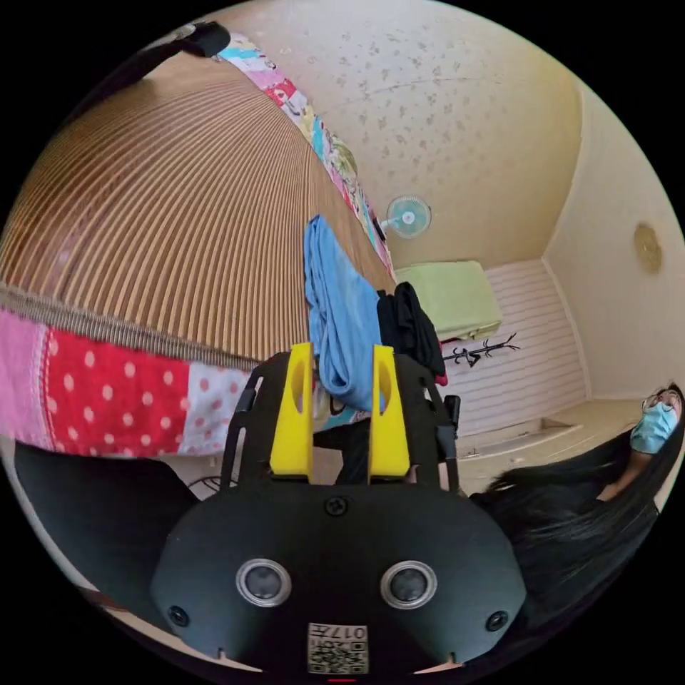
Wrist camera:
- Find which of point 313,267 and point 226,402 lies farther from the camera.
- point 313,267
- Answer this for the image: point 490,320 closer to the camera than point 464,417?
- yes
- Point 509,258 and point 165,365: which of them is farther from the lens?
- point 509,258
